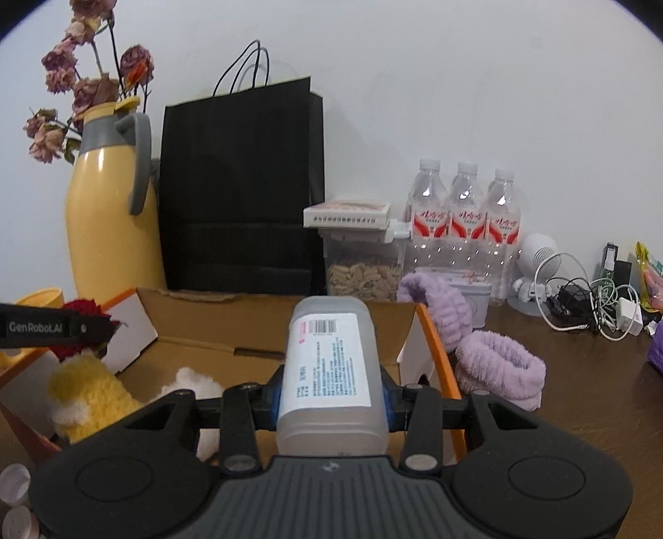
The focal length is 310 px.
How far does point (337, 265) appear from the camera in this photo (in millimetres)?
397

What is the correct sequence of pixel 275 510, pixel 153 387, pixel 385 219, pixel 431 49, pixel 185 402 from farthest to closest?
pixel 431 49, pixel 385 219, pixel 153 387, pixel 185 402, pixel 275 510

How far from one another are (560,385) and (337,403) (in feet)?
0.981

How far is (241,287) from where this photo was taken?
0.436 metres

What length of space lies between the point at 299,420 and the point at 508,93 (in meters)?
0.563

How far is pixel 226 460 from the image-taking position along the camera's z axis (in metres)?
0.057

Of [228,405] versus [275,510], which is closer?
[275,510]

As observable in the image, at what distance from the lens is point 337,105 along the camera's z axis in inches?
16.79

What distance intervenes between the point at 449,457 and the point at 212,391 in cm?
15.6

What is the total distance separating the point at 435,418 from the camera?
0.250 ft

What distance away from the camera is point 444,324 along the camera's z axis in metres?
0.294

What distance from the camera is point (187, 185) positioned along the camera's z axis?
1.327 feet

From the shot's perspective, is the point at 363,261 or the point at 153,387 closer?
the point at 153,387

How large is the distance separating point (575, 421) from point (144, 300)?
0.476 meters

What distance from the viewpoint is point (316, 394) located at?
0.096m

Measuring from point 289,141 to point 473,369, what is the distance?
13.14 inches

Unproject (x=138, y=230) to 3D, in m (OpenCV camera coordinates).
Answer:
(-0.236, -0.084, 0.317)

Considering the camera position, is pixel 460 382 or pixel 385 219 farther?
pixel 385 219

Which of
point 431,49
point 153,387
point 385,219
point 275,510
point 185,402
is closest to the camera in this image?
point 275,510

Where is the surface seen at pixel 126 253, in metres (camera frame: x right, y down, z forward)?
(-0.248, -0.056, 0.309)

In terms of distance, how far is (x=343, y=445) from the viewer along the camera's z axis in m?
0.090

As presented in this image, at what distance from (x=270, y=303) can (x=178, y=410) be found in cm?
22.2

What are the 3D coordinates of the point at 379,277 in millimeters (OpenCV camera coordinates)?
(60, -27, 387)
